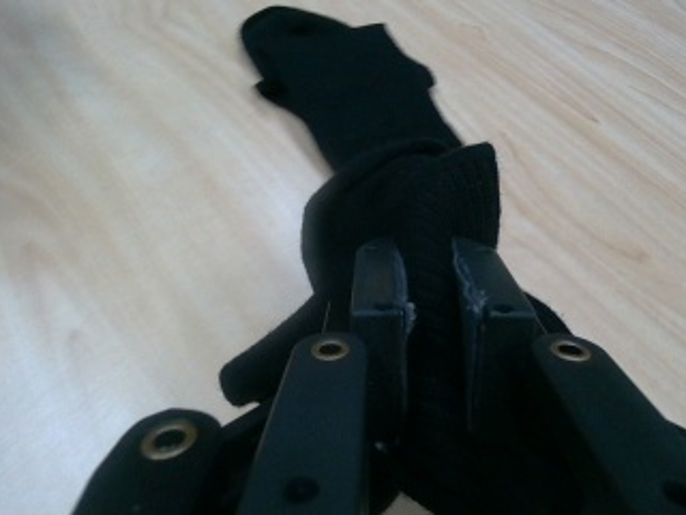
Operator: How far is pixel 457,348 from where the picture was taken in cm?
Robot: 8.3 centimetres
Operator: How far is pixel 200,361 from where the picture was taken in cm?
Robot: 18.2 centimetres
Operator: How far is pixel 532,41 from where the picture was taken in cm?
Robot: 30.3 centimetres
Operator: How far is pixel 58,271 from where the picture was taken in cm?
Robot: 20.1 centimetres
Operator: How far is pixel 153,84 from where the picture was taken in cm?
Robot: 26.2 centimetres
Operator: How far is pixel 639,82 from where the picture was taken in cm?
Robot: 28.7 centimetres
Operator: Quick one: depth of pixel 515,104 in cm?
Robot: 26.9 centimetres
